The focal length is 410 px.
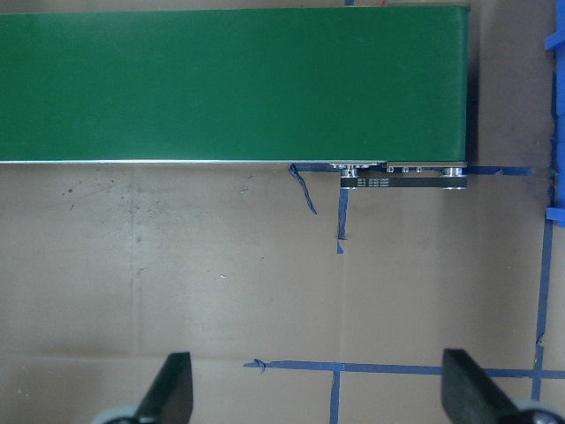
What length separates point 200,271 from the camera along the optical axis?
0.49 m

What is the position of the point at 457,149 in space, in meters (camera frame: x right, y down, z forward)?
(0.170, -0.061, 0.402)

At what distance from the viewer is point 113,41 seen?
412 millimetres

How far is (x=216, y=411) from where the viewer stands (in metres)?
0.50

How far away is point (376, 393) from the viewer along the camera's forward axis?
494 mm

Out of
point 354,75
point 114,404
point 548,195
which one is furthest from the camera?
point 114,404

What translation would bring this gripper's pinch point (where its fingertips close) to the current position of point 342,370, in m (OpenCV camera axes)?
(0.059, 0.133, 0.333)

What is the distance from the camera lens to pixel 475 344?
485mm

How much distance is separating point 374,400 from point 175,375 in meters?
0.43

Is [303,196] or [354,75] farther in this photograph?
[303,196]

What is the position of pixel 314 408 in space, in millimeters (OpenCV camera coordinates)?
(37, 238, 498)

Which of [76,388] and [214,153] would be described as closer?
[214,153]

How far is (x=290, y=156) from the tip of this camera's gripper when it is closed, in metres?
0.28

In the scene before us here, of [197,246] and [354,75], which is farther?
[197,246]

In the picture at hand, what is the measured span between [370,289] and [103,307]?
1.064 feet

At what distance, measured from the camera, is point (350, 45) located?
0.40m

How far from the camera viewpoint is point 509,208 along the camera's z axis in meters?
0.47

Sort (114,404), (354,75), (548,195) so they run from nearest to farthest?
(354,75) → (548,195) → (114,404)

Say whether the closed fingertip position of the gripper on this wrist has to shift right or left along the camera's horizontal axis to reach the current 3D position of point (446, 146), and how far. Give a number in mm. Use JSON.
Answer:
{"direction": "right", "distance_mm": 147}

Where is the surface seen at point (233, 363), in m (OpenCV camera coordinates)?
(-0.062, 0.184, 0.499)

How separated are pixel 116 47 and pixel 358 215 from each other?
1.035ft

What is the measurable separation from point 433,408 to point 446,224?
22.1 centimetres

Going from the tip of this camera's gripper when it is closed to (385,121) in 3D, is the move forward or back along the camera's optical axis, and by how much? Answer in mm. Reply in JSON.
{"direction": "forward", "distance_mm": 245}

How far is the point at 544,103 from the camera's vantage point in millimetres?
466

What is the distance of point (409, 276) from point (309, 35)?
11.36 inches

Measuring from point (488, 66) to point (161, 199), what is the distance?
408 mm

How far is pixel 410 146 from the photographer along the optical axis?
405 millimetres
